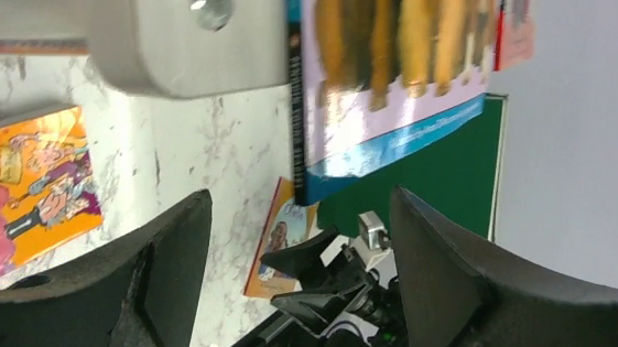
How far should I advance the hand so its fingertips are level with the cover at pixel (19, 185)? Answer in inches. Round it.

5 inches

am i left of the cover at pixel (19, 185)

no

